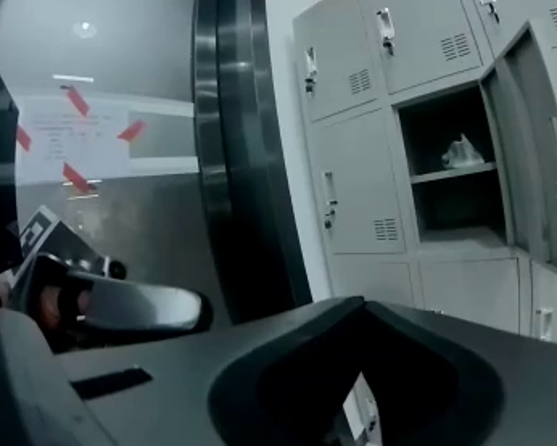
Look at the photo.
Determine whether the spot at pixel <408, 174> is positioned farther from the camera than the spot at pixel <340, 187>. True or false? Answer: False.
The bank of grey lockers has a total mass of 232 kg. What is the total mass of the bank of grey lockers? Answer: 232 kg
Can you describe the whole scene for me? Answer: I'm looking at a room with a bank of pale grey metal lockers on the right, one of them open with a crumpled white item on its shelf. On the left is a glossy panel with a sheet of paper fixed by red tape and a metal handle below it, next to a dark vertical frame. Dark gripper parts fill the bottom of the view.
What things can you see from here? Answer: Lockers, a taped-up paper, a door handle, a dark frame, a crumpled white item
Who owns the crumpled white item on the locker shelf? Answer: I can't tell from the photo
